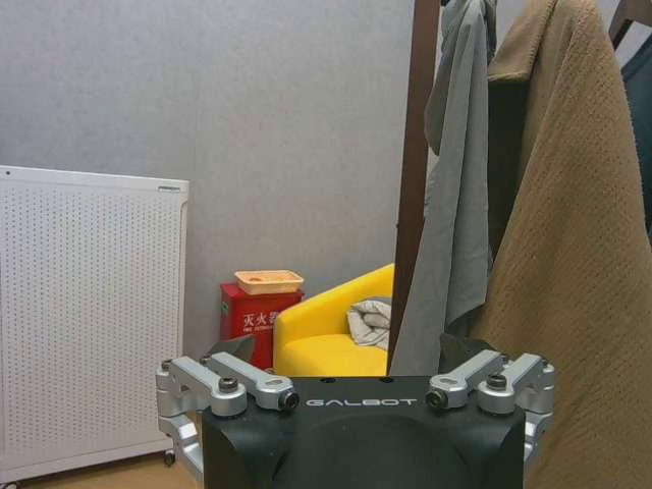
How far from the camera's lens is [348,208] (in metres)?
2.146

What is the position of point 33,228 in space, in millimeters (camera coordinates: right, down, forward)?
(-861, -64, 1161)

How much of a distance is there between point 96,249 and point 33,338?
0.318 metres

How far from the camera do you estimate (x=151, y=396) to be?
1.343 metres

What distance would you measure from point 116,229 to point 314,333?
871 mm

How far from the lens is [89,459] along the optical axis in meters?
1.306

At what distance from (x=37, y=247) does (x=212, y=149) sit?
81.6 centimetres

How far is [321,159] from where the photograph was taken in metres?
2.030

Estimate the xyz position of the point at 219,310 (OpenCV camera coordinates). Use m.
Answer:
(-0.505, 0.278, 1.867)

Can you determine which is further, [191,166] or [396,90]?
[396,90]

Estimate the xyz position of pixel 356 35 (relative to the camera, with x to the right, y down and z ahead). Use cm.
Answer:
(14.2, -109.3, 202.5)

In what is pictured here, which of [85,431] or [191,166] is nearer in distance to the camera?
[85,431]

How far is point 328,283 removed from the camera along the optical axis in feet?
7.052

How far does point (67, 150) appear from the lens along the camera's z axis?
149.8 centimetres

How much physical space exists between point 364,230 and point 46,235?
1463 mm

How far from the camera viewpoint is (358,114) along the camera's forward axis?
6.871ft

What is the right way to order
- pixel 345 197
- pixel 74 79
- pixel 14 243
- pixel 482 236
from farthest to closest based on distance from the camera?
pixel 345 197, pixel 74 79, pixel 14 243, pixel 482 236

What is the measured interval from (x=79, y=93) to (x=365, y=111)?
129.4 cm

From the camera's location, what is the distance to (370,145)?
7.065 feet

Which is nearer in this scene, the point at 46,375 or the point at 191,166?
the point at 46,375

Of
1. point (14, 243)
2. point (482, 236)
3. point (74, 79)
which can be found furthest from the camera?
point (74, 79)

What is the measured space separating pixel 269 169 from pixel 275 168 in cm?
3.1

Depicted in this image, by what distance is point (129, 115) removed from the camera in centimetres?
158.9
